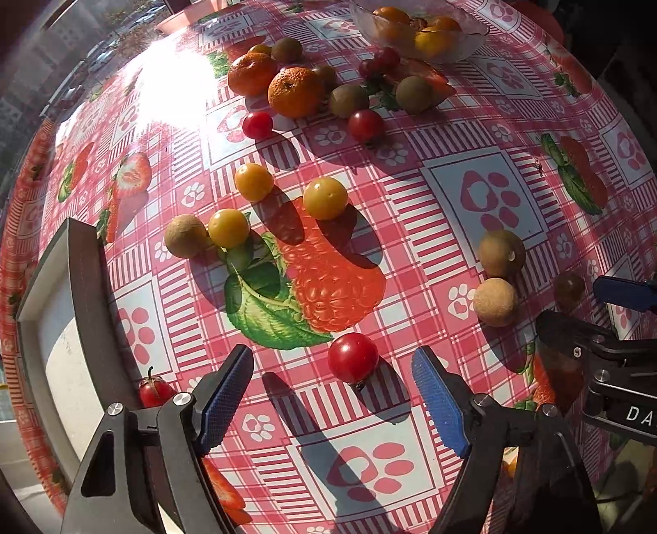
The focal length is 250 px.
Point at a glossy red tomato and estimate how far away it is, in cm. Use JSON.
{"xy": [352, 353], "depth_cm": 10.6}
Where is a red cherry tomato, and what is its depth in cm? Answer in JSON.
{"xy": [258, 123], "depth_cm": 13.2}
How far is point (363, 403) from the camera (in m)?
0.118
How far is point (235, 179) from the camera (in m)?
0.125
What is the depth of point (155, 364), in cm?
13.0
